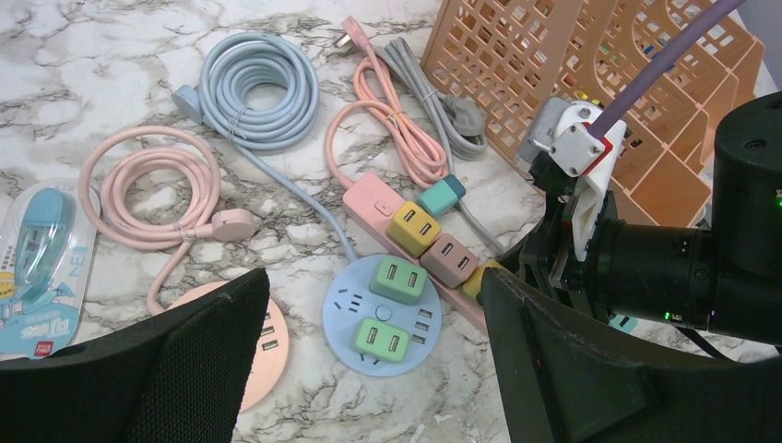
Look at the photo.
**Would you mind estimating how wide the teal plug at <400, 277> is? [millimeters] Digits only.**
41

**Please compute the straight-line distance between the pink power strip at <373, 200> and the teal plug at <400, 277>. [millimeters] Digits only.**
98

